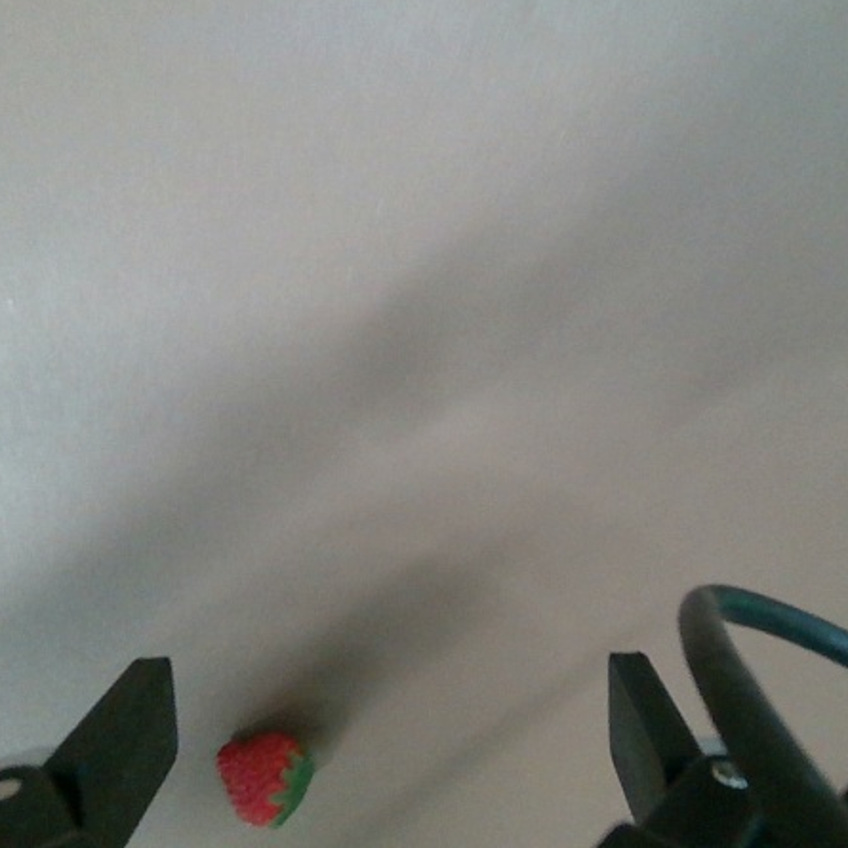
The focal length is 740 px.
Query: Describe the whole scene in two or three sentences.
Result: A red strawberry with a green leafy top lies on a plain, pale grey surface crossed by soft shadows. Dark gripper fingers come in at the lower left and lower right corners, and a dark cable loops in at the lower right.
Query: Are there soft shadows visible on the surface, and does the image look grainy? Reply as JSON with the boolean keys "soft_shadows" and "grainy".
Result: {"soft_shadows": true, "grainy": true}
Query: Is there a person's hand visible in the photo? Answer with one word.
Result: No
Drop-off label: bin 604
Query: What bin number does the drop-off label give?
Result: The drop-off label gives bin 604.
Query: Need the left-right offset of the strawberry seen at [265, 778] wrt the fingertips.
Result: 5.5 centimeters to the left
